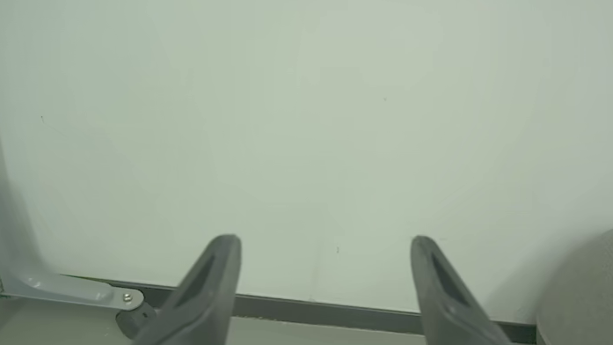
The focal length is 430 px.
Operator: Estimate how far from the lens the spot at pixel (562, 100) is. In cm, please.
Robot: 59.5
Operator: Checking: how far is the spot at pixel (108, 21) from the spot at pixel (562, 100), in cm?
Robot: 60.5
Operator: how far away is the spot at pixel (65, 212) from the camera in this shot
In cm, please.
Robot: 66.3
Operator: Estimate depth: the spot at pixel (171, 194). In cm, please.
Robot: 65.3
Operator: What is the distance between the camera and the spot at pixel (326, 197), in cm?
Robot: 65.7
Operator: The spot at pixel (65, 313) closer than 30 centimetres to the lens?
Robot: no
